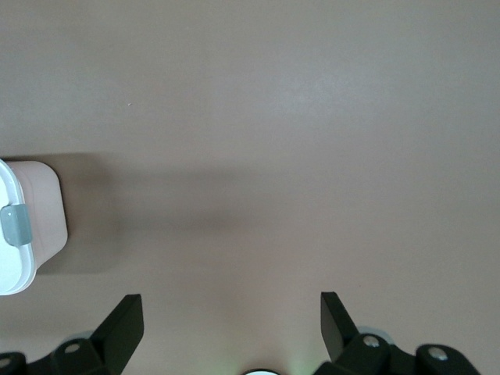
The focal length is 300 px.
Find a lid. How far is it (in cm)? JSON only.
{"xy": [18, 269], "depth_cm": 48.9}
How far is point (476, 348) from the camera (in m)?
0.65
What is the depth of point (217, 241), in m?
0.63
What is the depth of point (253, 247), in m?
0.63
